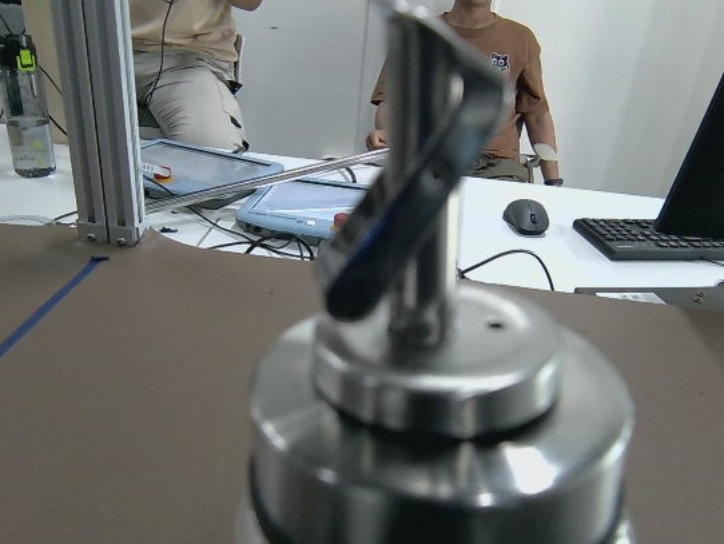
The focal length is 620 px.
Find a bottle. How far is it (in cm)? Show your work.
Position in the image: (19, 79)
Opposite edges: (11, 33), (37, 177)
Span in the image = sqrt((37 - 11)**2 + (177 - 33)**2) = 146 px
Physical span ~ 23.8 cm
Depth = focal length * physical span / span in the image = 620 * 23.8 / 146 = 101.1 cm
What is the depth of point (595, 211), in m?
1.191
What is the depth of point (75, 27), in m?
0.553
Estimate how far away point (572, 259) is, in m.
0.984
